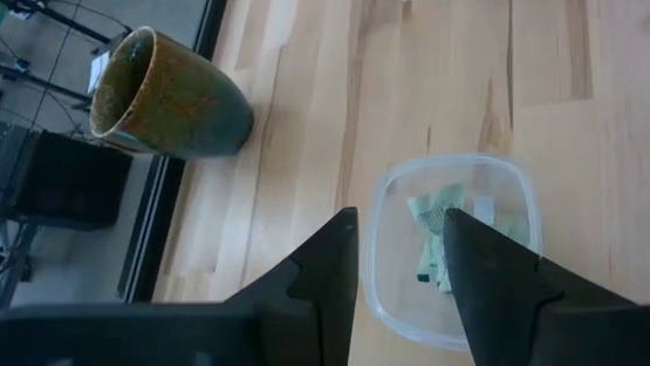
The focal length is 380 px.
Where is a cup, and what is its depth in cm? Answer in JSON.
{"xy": [170, 108], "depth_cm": 29.3}
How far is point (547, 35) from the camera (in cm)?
23.3
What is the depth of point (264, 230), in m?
0.321
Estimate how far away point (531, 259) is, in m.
0.074
